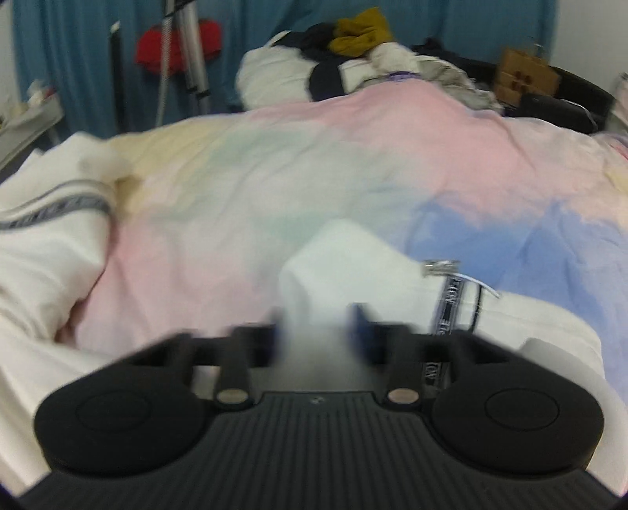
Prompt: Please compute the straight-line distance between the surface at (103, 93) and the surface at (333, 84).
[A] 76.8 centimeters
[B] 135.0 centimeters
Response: [B]

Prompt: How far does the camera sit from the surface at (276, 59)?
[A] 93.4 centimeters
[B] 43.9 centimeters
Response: [A]

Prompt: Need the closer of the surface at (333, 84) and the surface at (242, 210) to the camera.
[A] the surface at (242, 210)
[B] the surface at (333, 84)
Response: [A]

